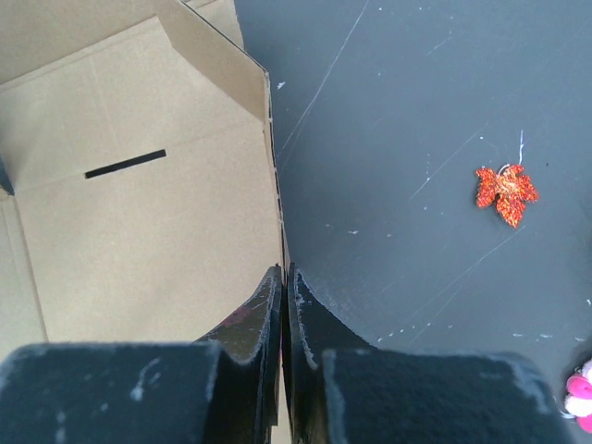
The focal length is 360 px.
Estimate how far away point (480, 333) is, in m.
0.26
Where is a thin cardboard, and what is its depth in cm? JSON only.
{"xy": [144, 252], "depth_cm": 23.0}
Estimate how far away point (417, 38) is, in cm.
25.5
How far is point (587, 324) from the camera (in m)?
0.27
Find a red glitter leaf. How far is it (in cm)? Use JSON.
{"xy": [514, 189], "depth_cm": 25.5}
